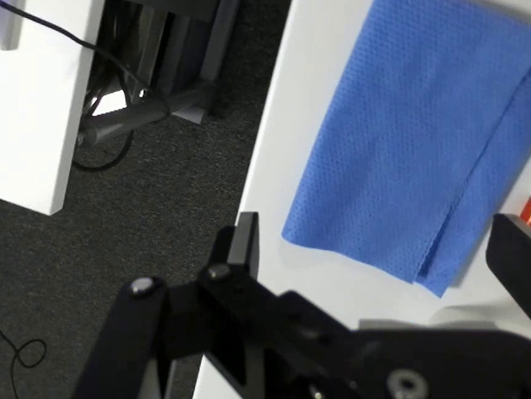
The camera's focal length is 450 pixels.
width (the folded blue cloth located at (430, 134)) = 13.5 cm
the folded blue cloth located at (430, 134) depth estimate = 30.6 cm
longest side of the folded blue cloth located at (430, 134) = 19.1 cm
